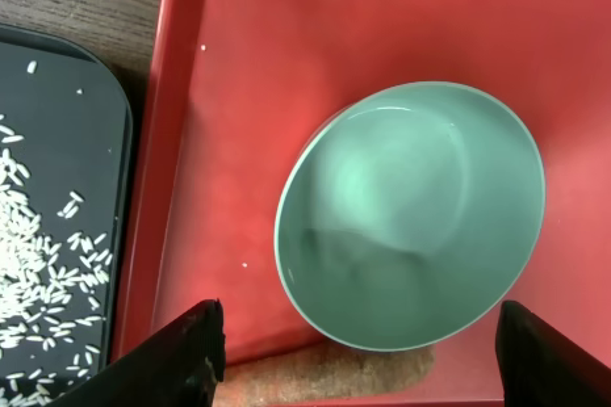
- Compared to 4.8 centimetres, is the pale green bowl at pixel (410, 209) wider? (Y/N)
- Y.
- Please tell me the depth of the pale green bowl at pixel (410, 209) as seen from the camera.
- That's 223 millimetres.
